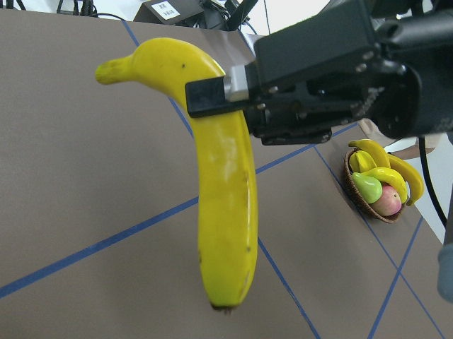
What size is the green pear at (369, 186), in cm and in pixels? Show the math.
Real size ≈ 8.1 cm
Opposite edges: (362, 173), (377, 200)
Size in pixels = √((377 − 362)² + (200 − 173)²) = 31 px
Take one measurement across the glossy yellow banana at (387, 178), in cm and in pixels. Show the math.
Real size ≈ 11.9 cm
Opposite edges: (373, 168), (407, 192)
Size in pixels = √((407 − 373)² + (192 − 168)²) = 42 px
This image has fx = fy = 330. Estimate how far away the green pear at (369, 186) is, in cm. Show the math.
Depth = focal length × real size / size in pixels = 330 × 8.1 / 31 = 86.2 cm
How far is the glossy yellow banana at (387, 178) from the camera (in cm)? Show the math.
Depth = focal length × real size / size in pixels = 330 × 11.9 / 42 = 93.5 cm
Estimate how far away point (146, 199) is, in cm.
49.0
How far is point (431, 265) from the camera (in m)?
1.05
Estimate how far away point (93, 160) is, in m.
0.46
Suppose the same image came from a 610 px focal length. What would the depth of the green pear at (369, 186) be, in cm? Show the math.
Depth = focal length × real size / size in pixels = 610 × 8.1 / 31 = 159.4 cm
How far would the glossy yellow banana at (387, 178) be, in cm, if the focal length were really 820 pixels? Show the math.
Depth = focal length × real size / size in pixels = 820 × 11.9 / 42 = 232.3 cm
